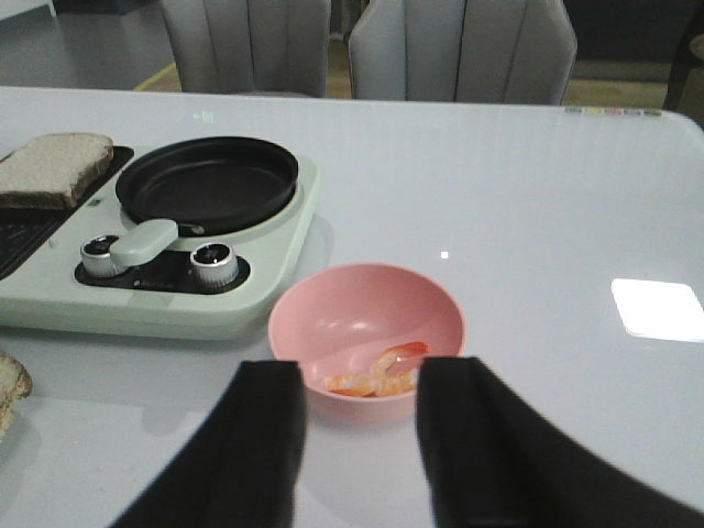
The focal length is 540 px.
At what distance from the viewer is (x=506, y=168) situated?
2.188ft

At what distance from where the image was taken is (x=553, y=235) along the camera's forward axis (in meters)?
0.548

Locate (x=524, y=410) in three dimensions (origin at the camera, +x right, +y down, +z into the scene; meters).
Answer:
(0.029, 0.026, 0.090)

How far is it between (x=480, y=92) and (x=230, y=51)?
852 millimetres

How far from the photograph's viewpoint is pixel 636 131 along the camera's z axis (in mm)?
748

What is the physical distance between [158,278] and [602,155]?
0.561 metres

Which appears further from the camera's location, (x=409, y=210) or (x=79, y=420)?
(x=409, y=210)

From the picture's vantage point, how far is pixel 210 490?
2.95 inches

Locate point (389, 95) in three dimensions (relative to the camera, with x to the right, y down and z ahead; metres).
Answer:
(0.096, -0.365, 1.266)

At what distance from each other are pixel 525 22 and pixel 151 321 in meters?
1.071

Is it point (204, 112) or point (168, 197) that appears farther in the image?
point (204, 112)

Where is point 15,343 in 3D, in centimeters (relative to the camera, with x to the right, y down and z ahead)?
(-26.6, 7.4, 43.7)

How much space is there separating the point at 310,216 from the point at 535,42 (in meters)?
0.862

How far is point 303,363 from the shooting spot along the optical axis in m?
0.382

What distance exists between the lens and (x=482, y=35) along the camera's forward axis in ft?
4.000

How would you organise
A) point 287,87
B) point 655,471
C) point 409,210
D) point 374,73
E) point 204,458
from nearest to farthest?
point 204,458 → point 655,471 → point 409,210 → point 374,73 → point 287,87

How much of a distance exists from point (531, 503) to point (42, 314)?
411 millimetres

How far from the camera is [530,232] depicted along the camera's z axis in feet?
1.811

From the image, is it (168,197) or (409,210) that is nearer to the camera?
(168,197)

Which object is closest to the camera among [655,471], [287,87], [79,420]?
[655,471]

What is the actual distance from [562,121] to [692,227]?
0.280 meters

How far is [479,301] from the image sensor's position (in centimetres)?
46.6

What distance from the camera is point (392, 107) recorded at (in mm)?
842
